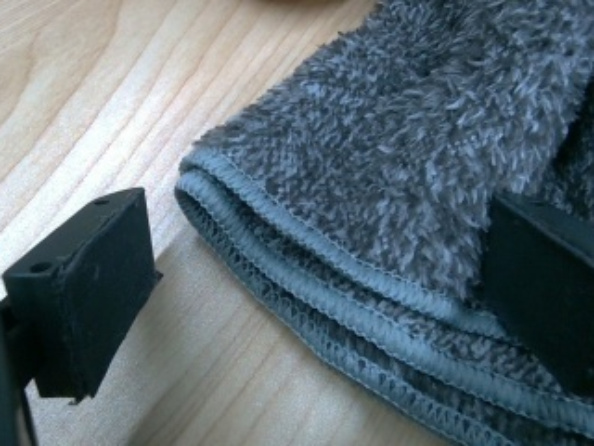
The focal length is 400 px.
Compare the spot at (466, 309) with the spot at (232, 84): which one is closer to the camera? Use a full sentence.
Of the spot at (466, 309) and the spot at (232, 84), the one in front from the camera's view is the spot at (466, 309).
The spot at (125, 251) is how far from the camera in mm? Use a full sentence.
The picture puts the spot at (125, 251) at a depth of 80 millimetres.
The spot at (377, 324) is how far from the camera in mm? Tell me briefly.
The spot at (377, 324) is at a depth of 93 millimetres.
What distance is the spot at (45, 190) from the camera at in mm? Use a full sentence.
Relative to the camera, the spot at (45, 190) sits at a depth of 112 millimetres.
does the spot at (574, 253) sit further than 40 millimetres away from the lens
Yes
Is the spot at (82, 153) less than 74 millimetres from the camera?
No
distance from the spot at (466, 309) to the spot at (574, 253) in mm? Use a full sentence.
The distance from the spot at (466, 309) to the spot at (574, 253) is 29 millimetres.
